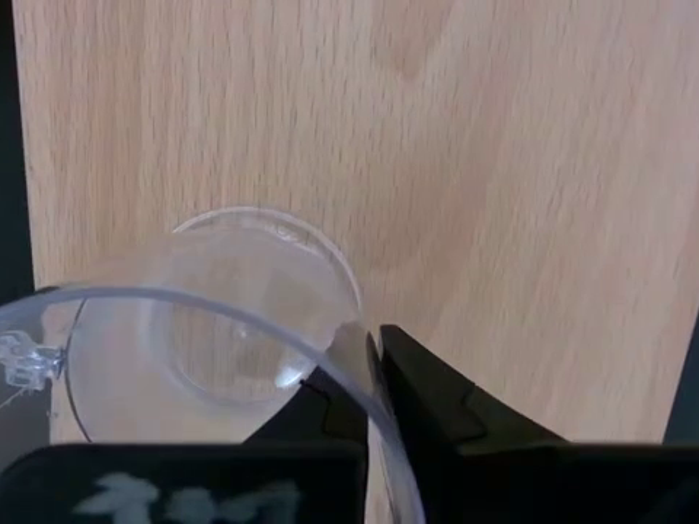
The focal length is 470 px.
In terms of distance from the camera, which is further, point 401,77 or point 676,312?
point 676,312

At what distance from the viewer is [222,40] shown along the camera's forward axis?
0.12m

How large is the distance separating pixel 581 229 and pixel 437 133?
0.167 ft

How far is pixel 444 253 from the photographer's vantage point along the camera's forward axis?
0.14 m

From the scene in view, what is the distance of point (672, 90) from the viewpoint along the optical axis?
13.1 cm

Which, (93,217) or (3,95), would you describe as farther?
(3,95)

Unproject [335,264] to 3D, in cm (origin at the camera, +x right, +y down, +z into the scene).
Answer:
(-0.4, 0.1, 13.6)

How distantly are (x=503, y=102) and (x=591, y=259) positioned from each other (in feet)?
0.17

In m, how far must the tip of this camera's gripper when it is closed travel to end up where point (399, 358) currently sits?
0.02

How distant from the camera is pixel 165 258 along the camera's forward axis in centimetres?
13.0

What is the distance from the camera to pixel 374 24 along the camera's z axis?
0.12 metres

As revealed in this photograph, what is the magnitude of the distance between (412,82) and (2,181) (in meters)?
0.14

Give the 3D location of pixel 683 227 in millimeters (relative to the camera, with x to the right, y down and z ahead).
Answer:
(97, -10, 140)

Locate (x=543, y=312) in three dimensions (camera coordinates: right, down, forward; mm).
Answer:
(58, 15, 144)

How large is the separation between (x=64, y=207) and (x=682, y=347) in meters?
0.19

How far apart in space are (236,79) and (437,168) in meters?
0.06

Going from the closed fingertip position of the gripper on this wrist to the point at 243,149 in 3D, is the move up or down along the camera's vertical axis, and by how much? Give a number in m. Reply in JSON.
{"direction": "up", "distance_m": 0.049}

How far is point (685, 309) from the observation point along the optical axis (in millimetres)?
146

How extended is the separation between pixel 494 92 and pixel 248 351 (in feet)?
0.33

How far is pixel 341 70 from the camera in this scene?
0.406 ft

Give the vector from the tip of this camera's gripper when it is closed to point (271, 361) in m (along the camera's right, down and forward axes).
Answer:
(-0.028, 0.010, 0.026)

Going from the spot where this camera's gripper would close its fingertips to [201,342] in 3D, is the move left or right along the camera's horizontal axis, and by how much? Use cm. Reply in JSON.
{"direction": "left", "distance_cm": 4.8}

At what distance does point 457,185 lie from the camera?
0.13 m

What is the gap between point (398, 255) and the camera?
0.14 metres
